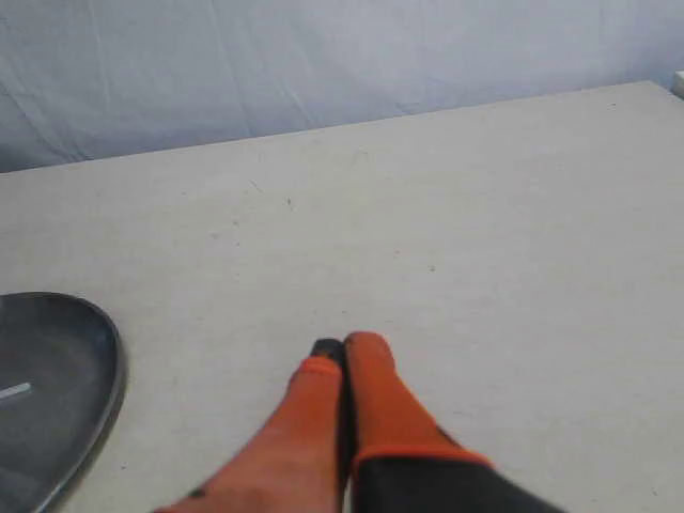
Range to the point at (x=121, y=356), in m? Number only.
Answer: 0.376
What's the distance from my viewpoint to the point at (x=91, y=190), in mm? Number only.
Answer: 598
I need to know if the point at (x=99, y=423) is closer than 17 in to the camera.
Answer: Yes.
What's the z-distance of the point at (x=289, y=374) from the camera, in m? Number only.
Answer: 0.357
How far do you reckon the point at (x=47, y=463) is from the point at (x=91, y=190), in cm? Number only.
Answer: 35.1
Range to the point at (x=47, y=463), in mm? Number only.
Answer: 317
